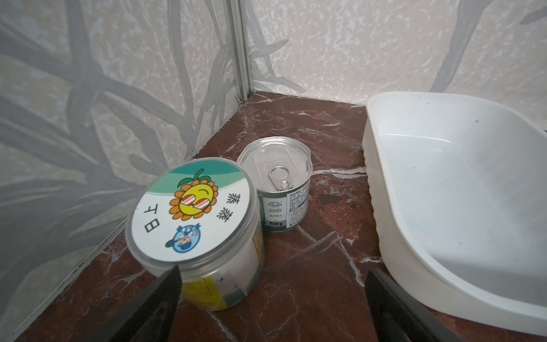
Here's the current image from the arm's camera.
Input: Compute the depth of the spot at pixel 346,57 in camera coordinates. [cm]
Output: Looks like 37.7 cm.
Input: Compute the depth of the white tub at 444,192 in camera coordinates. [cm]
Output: Looks like 22.9 cm.
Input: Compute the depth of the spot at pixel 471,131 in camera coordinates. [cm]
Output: Looks like 26.0 cm.
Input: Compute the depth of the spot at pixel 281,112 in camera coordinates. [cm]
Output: Looks like 37.5 cm.
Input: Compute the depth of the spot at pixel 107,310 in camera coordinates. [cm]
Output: Looks like 16.3 cm.
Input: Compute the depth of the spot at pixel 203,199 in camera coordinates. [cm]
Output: Looks like 12.8 cm.
